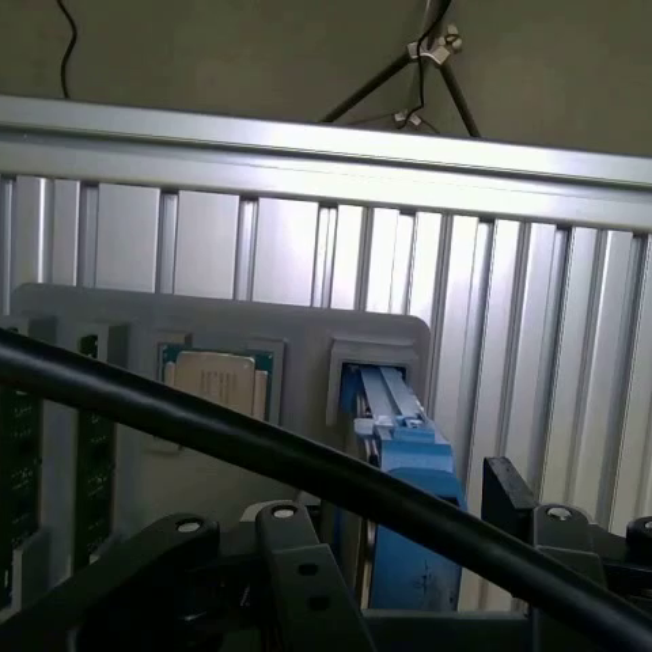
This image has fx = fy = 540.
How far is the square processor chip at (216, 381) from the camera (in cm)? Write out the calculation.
Real size ≈ 5.0 cm
Edges: (161, 377), (267, 386)
Size in pixels = √((267 - 161)² + (386 - 377)²) = 106 px
Distance = focal length · real size / size in pixels = 540 · 5.0 / 106 = 25.5 cm
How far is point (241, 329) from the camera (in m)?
0.261
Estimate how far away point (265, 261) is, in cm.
26.8
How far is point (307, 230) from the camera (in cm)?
26.8
